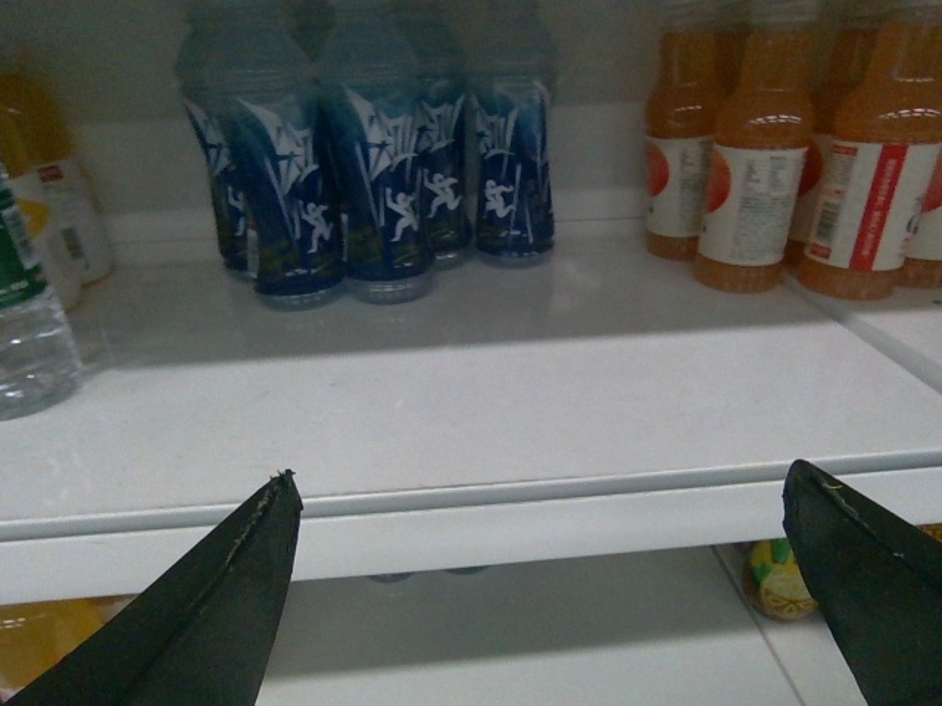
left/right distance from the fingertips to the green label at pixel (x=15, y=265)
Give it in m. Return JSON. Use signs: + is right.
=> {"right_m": -0.245}
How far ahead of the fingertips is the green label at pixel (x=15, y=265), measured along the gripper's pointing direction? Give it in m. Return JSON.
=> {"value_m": 0.208}
